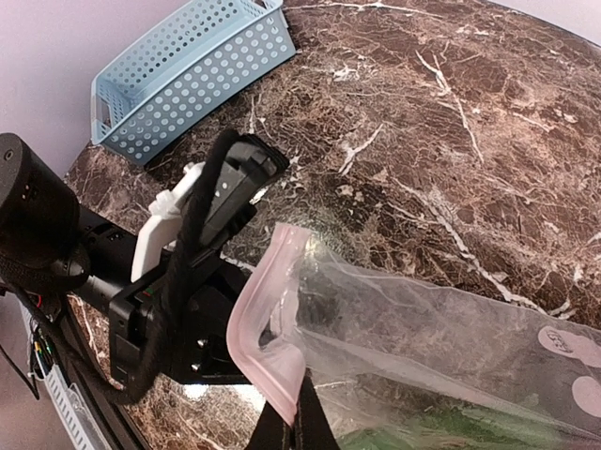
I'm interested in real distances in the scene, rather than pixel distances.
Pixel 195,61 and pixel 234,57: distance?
50 millimeters
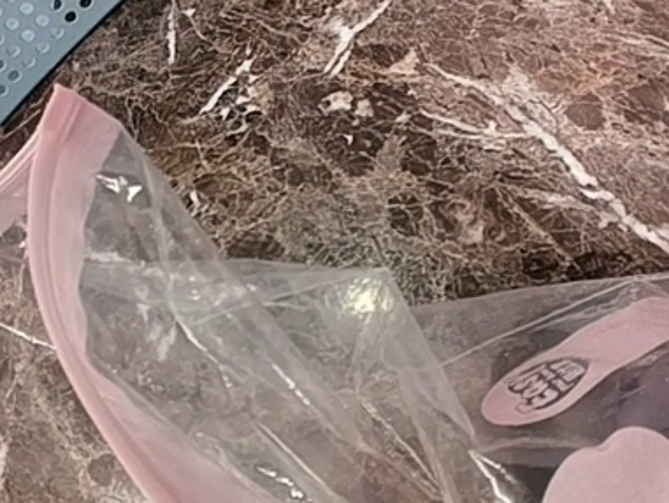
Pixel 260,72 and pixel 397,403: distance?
187 millimeters
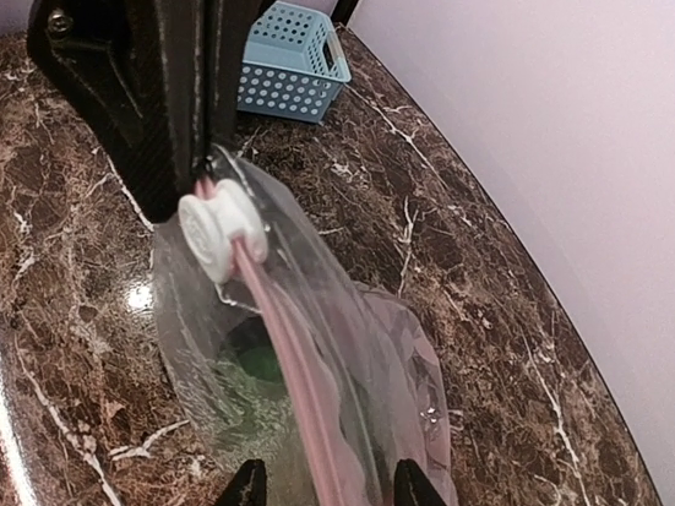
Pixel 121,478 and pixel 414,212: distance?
446 millimeters
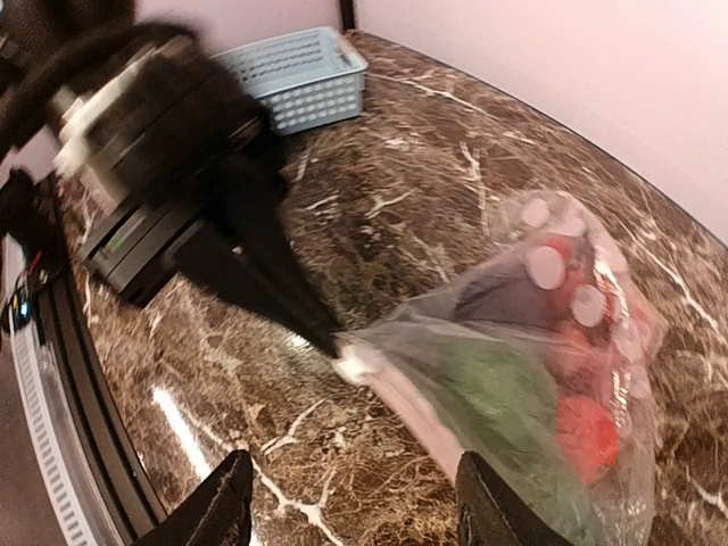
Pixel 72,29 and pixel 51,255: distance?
474 millimeters
